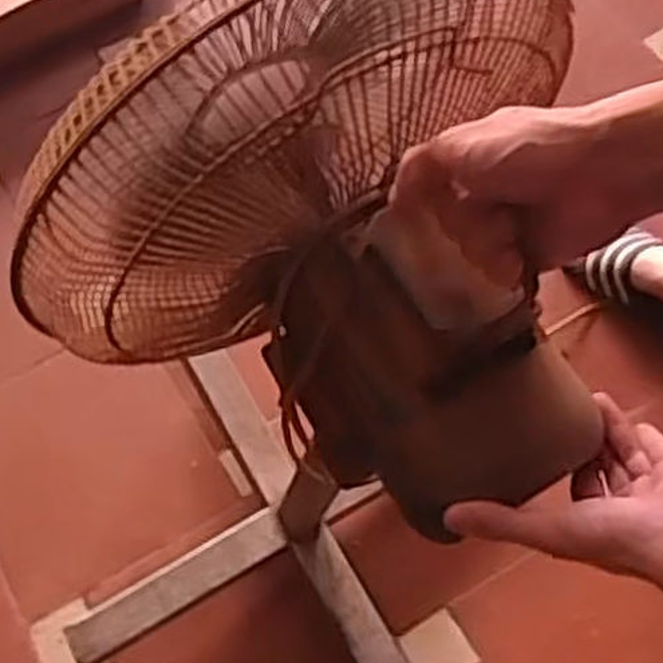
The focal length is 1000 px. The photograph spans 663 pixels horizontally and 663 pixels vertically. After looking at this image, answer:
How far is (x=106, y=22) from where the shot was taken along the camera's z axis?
5.003 ft

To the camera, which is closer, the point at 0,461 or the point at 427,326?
the point at 427,326

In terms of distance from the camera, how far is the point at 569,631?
4.021 feet

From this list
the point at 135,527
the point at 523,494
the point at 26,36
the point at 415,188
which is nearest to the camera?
the point at 415,188

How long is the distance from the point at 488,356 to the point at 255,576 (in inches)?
25.71

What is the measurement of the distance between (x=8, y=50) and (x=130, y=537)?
0.751 meters

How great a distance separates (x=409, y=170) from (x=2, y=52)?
1.127 m

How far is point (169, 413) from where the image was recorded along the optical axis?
4.322ft

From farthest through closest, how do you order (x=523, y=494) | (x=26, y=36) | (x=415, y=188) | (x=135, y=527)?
(x=26, y=36), (x=135, y=527), (x=523, y=494), (x=415, y=188)

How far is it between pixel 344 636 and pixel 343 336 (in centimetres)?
63.6

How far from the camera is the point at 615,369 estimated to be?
53.78 inches

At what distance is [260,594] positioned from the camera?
3.871 ft

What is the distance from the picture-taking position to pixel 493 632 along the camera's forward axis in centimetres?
122.5

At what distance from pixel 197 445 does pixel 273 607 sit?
235mm

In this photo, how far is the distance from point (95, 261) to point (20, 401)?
2.127 ft

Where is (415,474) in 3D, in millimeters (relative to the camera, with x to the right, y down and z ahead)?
(51, 87, 644)

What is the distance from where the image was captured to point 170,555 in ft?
4.019

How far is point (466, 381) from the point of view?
2.018ft

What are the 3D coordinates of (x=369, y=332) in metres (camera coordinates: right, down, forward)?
(0.021, 0.000, 0.609)

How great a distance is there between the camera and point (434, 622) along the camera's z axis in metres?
1.225

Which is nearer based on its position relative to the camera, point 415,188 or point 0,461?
point 415,188

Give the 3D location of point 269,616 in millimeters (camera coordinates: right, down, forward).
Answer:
(-73, 321, 1179)

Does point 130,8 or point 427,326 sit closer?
point 427,326
